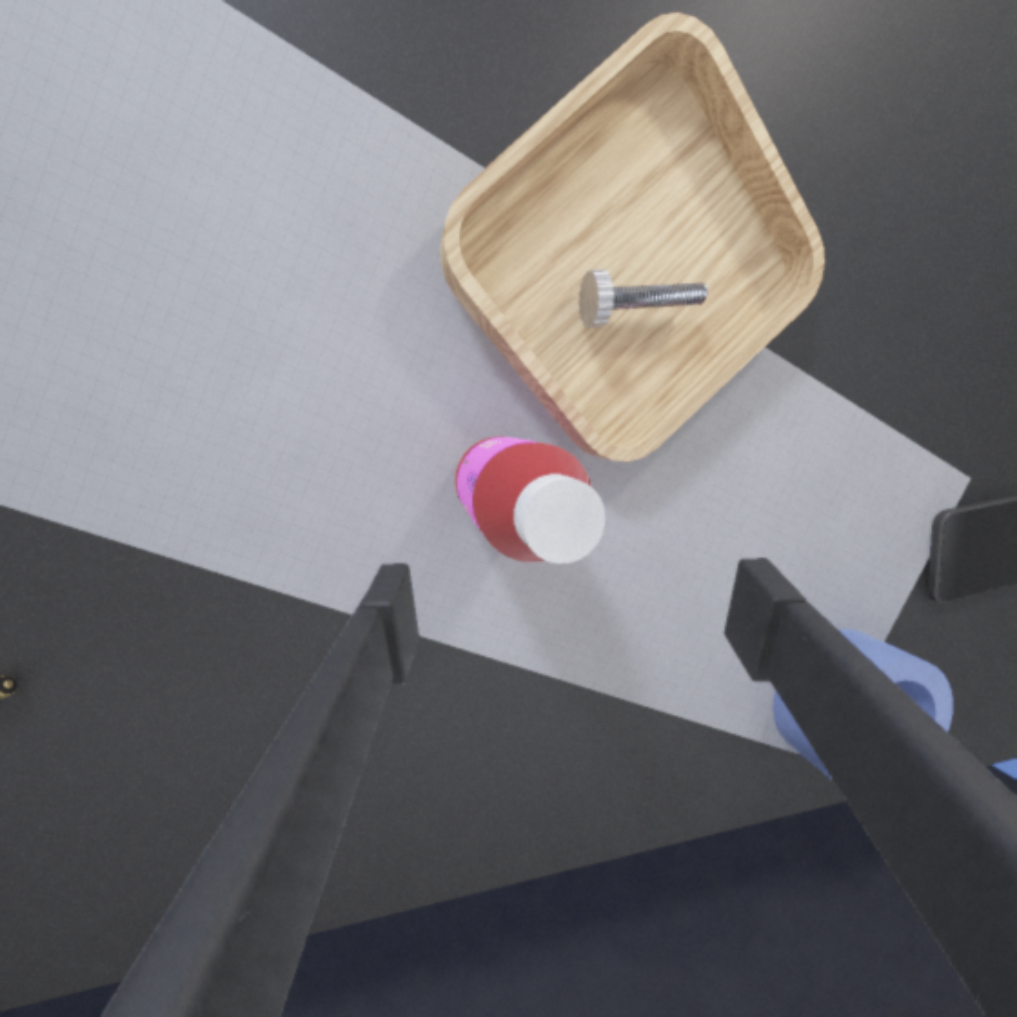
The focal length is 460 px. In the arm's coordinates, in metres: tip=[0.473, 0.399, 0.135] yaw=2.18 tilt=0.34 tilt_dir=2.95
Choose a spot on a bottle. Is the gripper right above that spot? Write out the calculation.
Bottle: at (536, 509)
Spot straight below the gripper: (499, 523)
Gap right in the picture ≈ 0.009 m
Gap up in the picture ≈ 0.010 m
Picture right, in the arm's axes = (cos(yaw), sin(yaw)) = (cos(2.18), sin(2.18)) = (-0.572, 0.820)
Picture up, in the arm's axes = (-sin(yaw), cos(yaw)) = (-0.820, -0.572)
Move = gap right × picture right + gap up × picture up = 0.009 × (-0.572, 0.820) + 0.010 × (-0.820, -0.572) = (-0.013, 0.002) m
Goal = tip + move = (0.473, 0.399) + (-0.013, 0.002) = (0.460, 0.401) m
Length of the move = √((-0.013)² + 0.002²) = 0.013 m
Lined up (within 0.02 m)? 0.013 < 0.02, so yes
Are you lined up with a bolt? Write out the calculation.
Bolt: at (632, 296)
Spot straight below the gripper: (499, 523)
Gap right in the picture ≈ 0.092 m
Gap up in the picture ≈ 0.103 m
Picture right, in the arm's axes = (cos(yaw), sin(yaw)) = (cos(2.18), sin(2.18)) = (-0.572, 0.820)
Picture up, in the arm's axes = (-sin(yaw), cos(yaw)) = (-0.820, -0.572)
Move = gap right × picture right + gap up × picture up = 0.092 × (-0.572, 0.820) + 0.103 × (-0.820, -0.572) = (-0.137, 0.017) m
Goal = tip + move = (0.473, 0.399) + (-0.137, 0.017) = (0.336, 0.416) m
Length of the move = √((-0.137)² + 0.017²) = 0.138 m
Lined up (within 0.02 m)? 0.138 ≥ 0.02, so no
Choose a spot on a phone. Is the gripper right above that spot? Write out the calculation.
Phone: at (972, 549)
Spot straight below the gripper: (499, 523)
Gap right in the picture ≈ 0.393 m
Gap up in the picture ≈ -0.067 m
Picture right, in the arm's axes = (cos(yaw), sin(yaw)) = (cos(2.18), sin(2.18)) = (-0.572, 0.820)
Picture up, in the arm's axes = (-sin(yaw), cos(yaw)) = (-0.820, -0.572)
Move = gap right × picture right + gap up × picture up = 0.393 × (-0.572, 0.820) + (-0.067) × (-0.820, -0.572) = (-0.170, 0.361) m
Goal = tip + move = (0.473, 0.399) + (-0.170, 0.361) = (0.303, 0.760) m
Length of the move = √((-0.170)² + 0.361²) = 0.399 m
Lined up (within 0.02 m)? 0.399 ≥ 0.02, so no
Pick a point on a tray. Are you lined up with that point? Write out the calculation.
Tray: at (641, 213)
Spot straight below the gripper: (499, 523)
Gap right in the picture ≈ 0.105 m
Gap up in the picture ≈ 0.152 m
Picture right, in the arm's axes = (cos(yaw), sin(yaw)) = (cos(2.18), sin(2.18)) = (-0.572, 0.820)
Picture up, in the arm's axes = (-sin(yaw), cos(yaw)) = (-0.820, -0.572)
Move = gap right × picture right + gap up × picture up = 0.105 × (-0.572, 0.820) + 0.152 × (-0.820, -0.572) = (-0.185, -0.001) m
Goal = tip + move = (0.473, 0.399) + (-0.185, -0.001) = (0.288, 0.398) m
Length of the move = √((-0.185)² + (-0.001)²) = 0.185 m
Lined up (within 0.02 m)? 0.185 ≥ 0.02, so no
